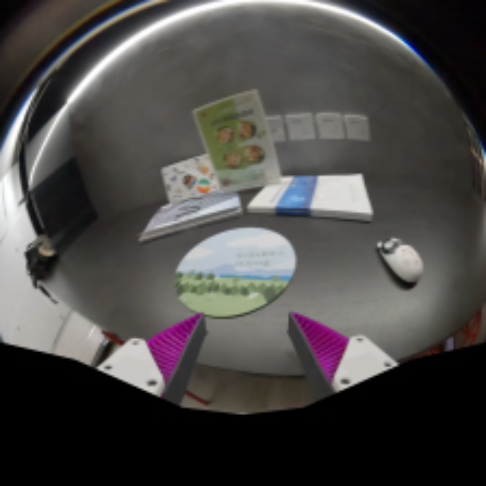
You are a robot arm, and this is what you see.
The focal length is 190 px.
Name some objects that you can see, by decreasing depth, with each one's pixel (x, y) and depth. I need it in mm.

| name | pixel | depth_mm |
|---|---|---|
| white patterned card | [196, 176] | 651 |
| white and blue book | [213, 207] | 543 |
| white wall socket | [276, 126] | 530 |
| white wall socket | [300, 126] | 513 |
| green booklet | [235, 133] | 506 |
| white wall socket | [330, 124] | 482 |
| white wall socket | [356, 126] | 456 |
| white and blue book | [346, 196] | 412 |
| round landscape mouse pad | [237, 272] | 308 |

